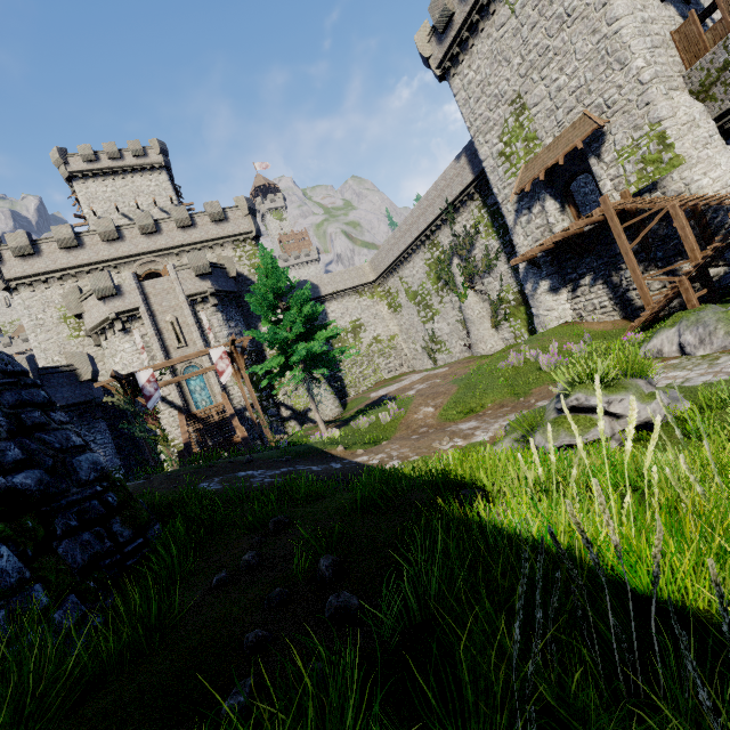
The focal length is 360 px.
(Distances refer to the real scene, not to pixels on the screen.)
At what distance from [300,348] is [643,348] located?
1455 centimetres

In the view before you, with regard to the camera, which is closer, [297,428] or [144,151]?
[297,428]

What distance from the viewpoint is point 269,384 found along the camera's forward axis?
33562mm

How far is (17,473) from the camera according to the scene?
4.82m

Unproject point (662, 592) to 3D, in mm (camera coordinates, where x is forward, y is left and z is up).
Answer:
(2270, -1848, -1415)

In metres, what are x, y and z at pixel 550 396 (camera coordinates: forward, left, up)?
(12.83, -6.51, -1.10)

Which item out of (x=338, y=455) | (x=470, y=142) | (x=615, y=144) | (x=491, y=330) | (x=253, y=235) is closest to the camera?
(x=338, y=455)

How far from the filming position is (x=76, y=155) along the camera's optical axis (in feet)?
135

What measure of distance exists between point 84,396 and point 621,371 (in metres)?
28.9

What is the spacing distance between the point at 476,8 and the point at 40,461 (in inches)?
1166

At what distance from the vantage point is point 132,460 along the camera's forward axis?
27734mm

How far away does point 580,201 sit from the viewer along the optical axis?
25.3m

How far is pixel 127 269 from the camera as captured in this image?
3164 cm

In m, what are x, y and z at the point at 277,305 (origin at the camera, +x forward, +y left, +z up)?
(20.02, 4.78, 3.28)

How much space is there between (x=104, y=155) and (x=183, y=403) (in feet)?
113

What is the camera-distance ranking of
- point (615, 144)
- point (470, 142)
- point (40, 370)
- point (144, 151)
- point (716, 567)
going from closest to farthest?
1. point (716, 567)
2. point (615, 144)
3. point (40, 370)
4. point (470, 142)
5. point (144, 151)

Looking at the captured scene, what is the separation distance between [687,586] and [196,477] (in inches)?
466

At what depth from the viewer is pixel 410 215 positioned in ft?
124

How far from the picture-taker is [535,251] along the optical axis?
2188 cm

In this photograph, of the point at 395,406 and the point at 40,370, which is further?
the point at 40,370

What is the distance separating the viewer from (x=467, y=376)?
1970cm

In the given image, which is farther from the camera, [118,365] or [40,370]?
[118,365]

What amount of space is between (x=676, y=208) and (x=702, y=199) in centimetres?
78
